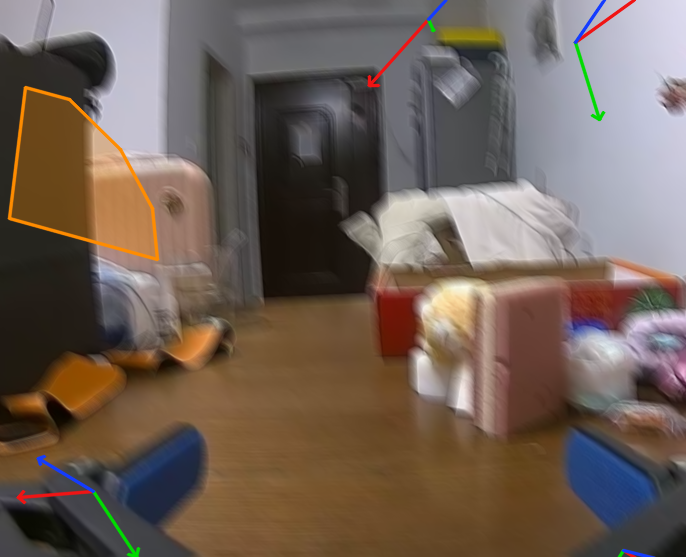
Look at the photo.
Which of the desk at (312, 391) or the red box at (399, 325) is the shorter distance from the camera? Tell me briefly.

The desk, I think.

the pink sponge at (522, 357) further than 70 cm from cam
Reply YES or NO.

NO.

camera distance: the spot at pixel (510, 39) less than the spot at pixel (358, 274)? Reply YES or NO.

YES.

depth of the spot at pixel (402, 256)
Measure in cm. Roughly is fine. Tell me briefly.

145 cm, roughly.

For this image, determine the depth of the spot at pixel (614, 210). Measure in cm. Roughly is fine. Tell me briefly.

Close to 188 cm.

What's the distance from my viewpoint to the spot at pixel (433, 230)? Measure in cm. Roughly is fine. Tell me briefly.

About 148 cm.

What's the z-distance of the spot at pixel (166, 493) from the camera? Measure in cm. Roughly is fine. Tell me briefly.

Approximately 12 cm.

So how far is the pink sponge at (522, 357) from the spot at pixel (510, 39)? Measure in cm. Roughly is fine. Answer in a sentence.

I get 323 cm.

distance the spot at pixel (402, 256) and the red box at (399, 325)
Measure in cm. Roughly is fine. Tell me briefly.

~91 cm

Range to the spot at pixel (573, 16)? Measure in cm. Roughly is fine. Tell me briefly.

205 cm, roughly.

